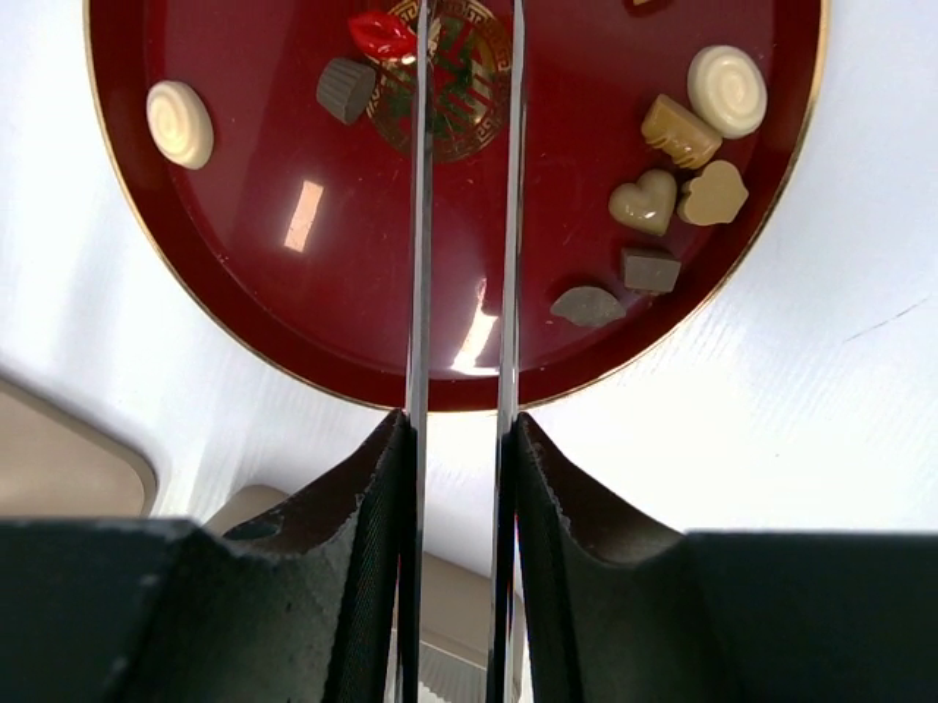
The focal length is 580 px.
Query: To blur out the part of the plate seen at (285, 235) for privacy, which half of the image should I blur, right or left?
Result: left
Query: If this photo were flipped upside down, would the tan candy seen at (671, 128) appear above the brown cube seen at (650, 271)?
Result: no
